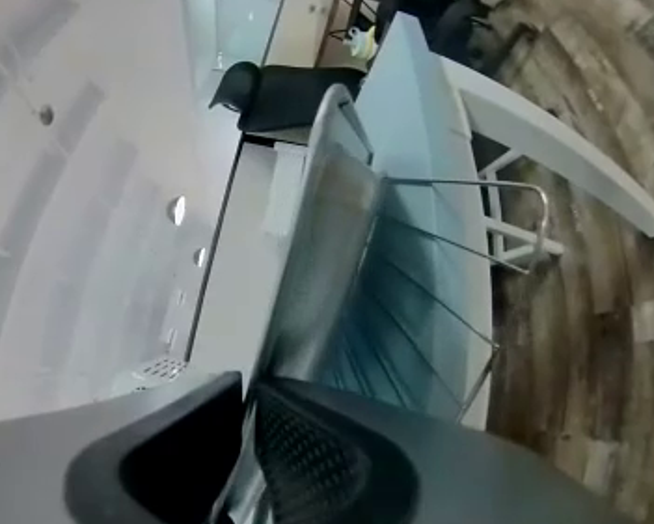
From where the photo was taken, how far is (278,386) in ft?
0.32

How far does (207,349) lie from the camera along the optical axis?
84.1cm

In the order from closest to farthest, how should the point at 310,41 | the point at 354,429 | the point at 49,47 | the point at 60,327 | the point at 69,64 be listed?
the point at 354,429
the point at 310,41
the point at 49,47
the point at 69,64
the point at 60,327

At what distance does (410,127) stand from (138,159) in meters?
5.10

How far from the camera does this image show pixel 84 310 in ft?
10.46

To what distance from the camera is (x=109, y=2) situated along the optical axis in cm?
174.3

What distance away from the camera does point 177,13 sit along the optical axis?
84.11 inches

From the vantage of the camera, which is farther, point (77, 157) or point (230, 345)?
point (77, 157)

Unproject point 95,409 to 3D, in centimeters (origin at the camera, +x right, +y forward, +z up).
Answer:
(-6.3, 5.8, -4.5)

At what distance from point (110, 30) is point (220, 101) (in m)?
3.11

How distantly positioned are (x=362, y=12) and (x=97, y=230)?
4310 mm

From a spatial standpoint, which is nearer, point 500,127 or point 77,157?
point 500,127

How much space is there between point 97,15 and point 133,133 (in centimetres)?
184.8

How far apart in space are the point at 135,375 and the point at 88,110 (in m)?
4.21

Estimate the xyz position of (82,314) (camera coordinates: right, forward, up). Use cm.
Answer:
(-355.1, 315.9, -86.2)

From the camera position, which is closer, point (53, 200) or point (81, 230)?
point (53, 200)

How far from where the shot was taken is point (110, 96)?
9.077ft

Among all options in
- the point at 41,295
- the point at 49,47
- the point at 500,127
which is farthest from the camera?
the point at 41,295

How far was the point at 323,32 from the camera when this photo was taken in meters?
1.17

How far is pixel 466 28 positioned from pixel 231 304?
108.9cm

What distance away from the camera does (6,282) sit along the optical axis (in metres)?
1.85

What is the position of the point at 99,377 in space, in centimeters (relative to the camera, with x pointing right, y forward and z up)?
(-370.1, 359.6, -207.5)

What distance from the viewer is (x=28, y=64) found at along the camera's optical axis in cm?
138.8
